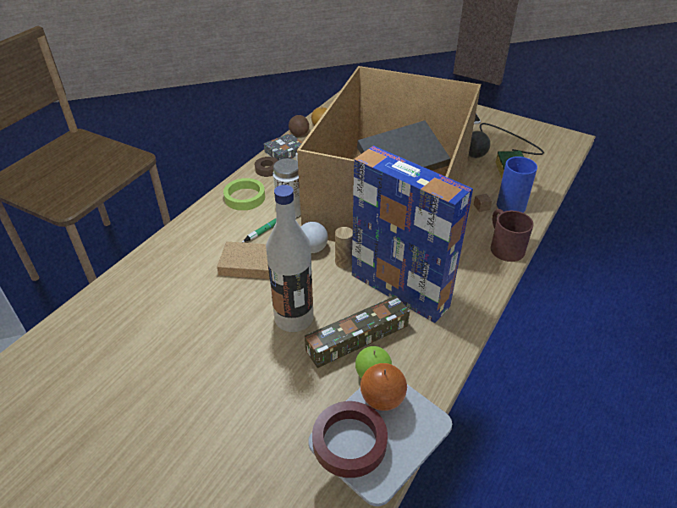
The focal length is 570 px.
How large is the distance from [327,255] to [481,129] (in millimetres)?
663

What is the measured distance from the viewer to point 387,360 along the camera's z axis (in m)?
0.971

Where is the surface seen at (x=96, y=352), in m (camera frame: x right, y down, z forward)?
(-0.441, 0.180, 1.046)

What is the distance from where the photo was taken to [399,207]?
0.988 metres

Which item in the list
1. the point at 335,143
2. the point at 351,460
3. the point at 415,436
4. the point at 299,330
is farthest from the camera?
the point at 335,143

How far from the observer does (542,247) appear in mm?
2380

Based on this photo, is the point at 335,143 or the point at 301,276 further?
the point at 335,143

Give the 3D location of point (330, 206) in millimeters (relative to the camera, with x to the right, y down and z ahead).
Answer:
(-17, -100, 1203)

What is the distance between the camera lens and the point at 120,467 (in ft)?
2.902

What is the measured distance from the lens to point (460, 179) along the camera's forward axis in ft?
4.611

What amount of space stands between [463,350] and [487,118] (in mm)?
857

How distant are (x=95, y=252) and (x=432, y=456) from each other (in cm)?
156.2

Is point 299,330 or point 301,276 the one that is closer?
point 301,276

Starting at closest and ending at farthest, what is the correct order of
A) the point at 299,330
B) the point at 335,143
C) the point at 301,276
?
the point at 301,276, the point at 299,330, the point at 335,143

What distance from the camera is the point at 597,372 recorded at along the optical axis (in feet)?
6.307

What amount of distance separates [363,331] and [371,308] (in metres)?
0.057

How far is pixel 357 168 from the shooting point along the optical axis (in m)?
1.004

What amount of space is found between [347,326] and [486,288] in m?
0.317

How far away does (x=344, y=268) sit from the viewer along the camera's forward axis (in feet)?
3.954

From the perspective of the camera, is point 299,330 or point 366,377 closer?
point 366,377

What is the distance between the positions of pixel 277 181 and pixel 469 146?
1.662 feet

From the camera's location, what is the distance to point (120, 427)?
3.070 feet

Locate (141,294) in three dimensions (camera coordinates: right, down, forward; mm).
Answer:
(-395, 81, 1153)
